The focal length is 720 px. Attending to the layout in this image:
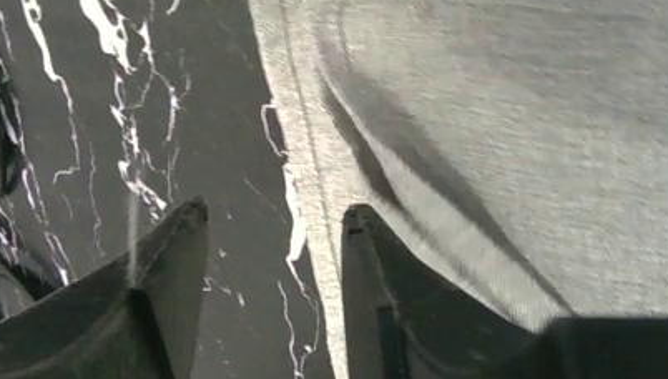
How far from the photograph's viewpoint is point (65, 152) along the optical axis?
351 millimetres

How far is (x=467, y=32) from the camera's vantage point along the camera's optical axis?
0.187 m

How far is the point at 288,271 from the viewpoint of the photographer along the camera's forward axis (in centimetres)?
28.6

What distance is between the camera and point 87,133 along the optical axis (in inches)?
13.05

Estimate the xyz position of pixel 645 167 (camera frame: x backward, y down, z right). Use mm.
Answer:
(-175, -6, 75)

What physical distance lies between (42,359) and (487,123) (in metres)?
0.149

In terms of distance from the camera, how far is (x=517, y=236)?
209 millimetres

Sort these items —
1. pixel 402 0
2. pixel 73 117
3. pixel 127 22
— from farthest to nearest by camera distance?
pixel 73 117, pixel 127 22, pixel 402 0

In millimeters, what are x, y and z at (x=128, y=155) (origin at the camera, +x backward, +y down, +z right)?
(-317, -15, -91)

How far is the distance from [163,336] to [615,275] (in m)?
0.129

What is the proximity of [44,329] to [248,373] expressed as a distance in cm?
26.9

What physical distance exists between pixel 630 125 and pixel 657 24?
26 millimetres

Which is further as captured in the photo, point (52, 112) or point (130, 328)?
point (52, 112)

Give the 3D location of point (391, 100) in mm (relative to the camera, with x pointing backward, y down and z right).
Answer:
(-213, -26, 17)

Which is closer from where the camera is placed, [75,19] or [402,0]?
[402,0]

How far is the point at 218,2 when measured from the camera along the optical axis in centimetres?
23.9

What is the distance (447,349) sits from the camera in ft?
0.245

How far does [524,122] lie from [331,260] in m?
0.099

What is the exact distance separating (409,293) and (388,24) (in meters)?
0.121

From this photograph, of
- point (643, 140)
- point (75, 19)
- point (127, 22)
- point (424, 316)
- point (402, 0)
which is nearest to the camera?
point (424, 316)

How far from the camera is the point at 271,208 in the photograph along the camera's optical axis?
27.3cm

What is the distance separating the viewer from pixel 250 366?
338mm

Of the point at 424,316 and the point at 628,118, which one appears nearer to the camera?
the point at 424,316
